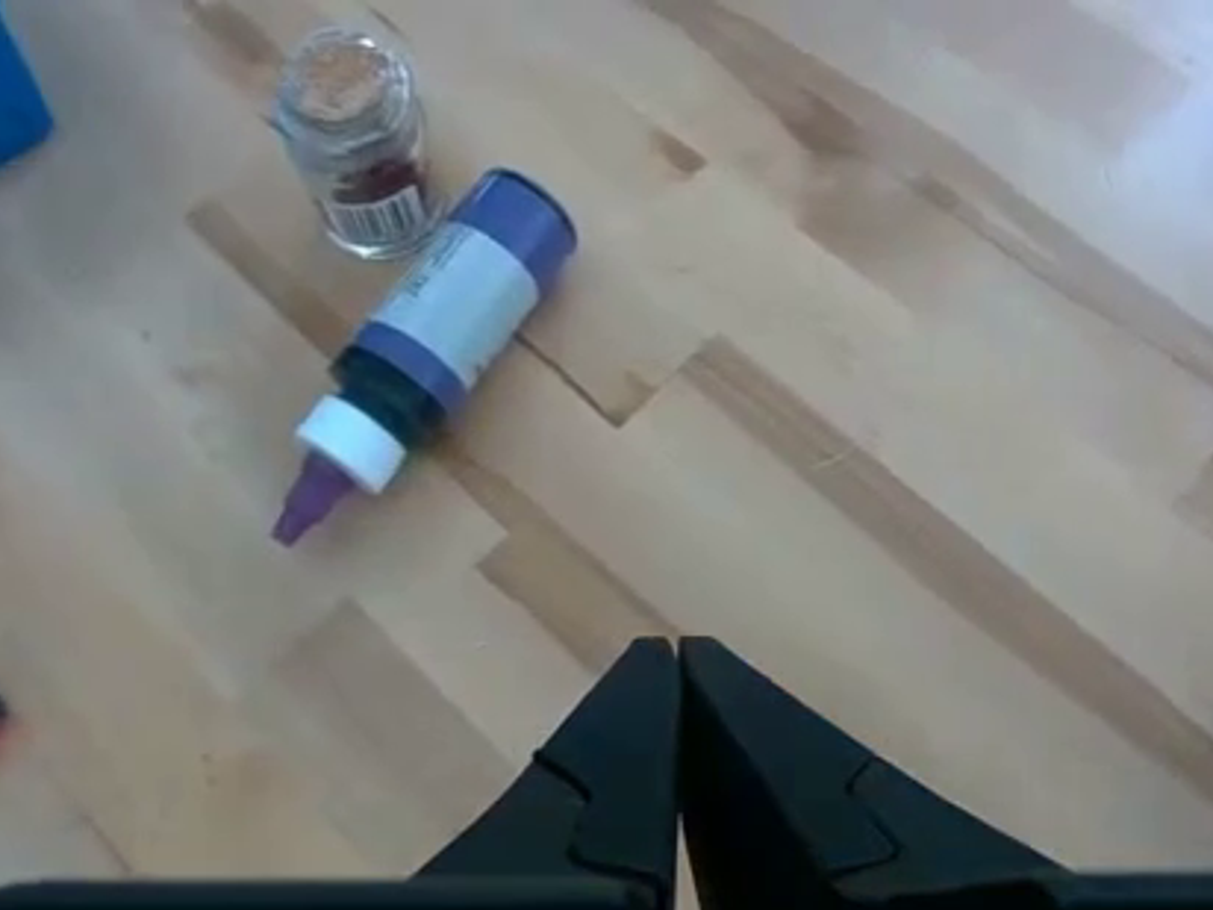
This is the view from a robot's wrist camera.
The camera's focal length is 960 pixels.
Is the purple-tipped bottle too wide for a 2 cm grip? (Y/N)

Y.

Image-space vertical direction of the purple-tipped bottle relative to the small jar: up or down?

down

